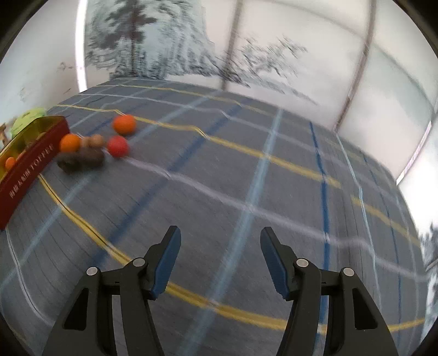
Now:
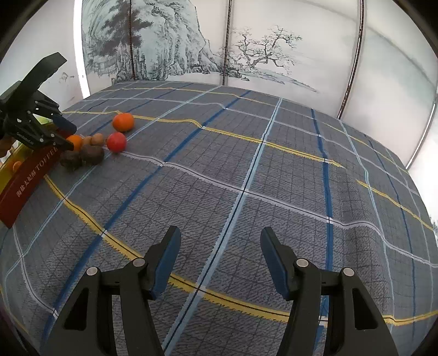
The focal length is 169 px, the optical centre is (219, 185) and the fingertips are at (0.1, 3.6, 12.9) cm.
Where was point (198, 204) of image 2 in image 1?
[205, 219]
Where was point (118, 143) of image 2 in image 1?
[120, 147]
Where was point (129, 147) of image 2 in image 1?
[132, 152]
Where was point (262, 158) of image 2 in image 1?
[264, 172]
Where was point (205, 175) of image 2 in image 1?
[210, 188]
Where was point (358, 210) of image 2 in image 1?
[352, 226]
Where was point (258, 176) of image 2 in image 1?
[261, 191]
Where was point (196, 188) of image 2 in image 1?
[202, 201]
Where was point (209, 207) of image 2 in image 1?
[215, 222]
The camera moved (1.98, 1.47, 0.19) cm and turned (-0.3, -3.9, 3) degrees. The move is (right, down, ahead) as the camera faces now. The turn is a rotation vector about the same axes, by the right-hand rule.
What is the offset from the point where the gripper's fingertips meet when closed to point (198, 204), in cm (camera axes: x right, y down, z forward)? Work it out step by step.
Same point in image 1: (205, 219)
Lens distortion: small
With the camera's turn undone = (205, 219) rotated by (0.3, 3.9, -3) degrees = (218, 218)
Parallax in x = 218 − 198 = 20 px
Pixels from centre = 218 − 219 = -1 px
Depth = (focal length × move right − pixels from centre × move ahead) ÷ parallax = (169 × 1.98 − (-1) × 0.19) ÷ 20 = (334.62 − (-0.19)) ÷ 20 = 334.81 ÷ 20 = 16.7 cm
Right of the camera = (x − centre x) × depth ÷ focal length = (198 − 219) × 16.7 ÷ 169 = -2.1 cm
Down from the camera = (y − centre y) × depth ÷ focal length = (204 − 185) × 16.7 ÷ 169 = 1.9 cm
From the fingertips = (right, down, depth) − fingertips = (-2.1, 1.9, 16.7) − (0.1, 3.6, 12.9) = (-2.2, -1.7, 3.8) cm
Would closing now pinch that exact spot? no
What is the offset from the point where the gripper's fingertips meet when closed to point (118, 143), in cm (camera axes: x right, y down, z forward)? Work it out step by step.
Same point in image 1: (120, 147)
Lens distortion: too large to triangulate
Depth ≈ 20.4 cm
Right of the camera ≈ -14.2 cm
Down from the camera ≈ -5.9 cm
From the fingertips = (right, down, depth) − fingertips = (-14.2, -5.9, 20.4) − (0.1, 3.6, 12.9) = (-14.3, -9.5, 7.5) cm
Would closing now pinch that exact spot? no
